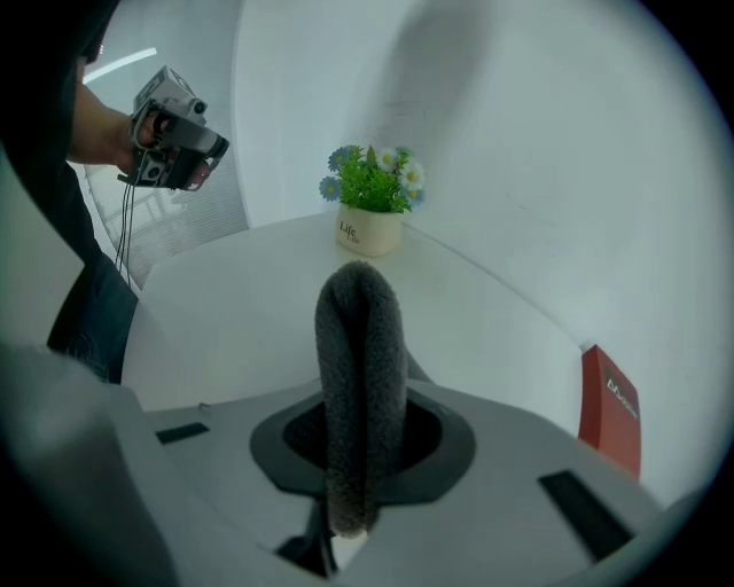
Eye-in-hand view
**Check whether the distance from the camera to the small potted plant at (374, 200) is below 40cm.**
Yep

**I'm trying to figure out if point (411, 274) or point (291, 385) is closer to the camera. Which?**
Point (291, 385) is in front.

**Which is further into the scene, point (236, 203) or point (457, 317)?**
point (236, 203)

**What distance is there between point (291, 385) and the small potted plant at (374, 200)? Answer in cm.**
Close to 27.5cm.

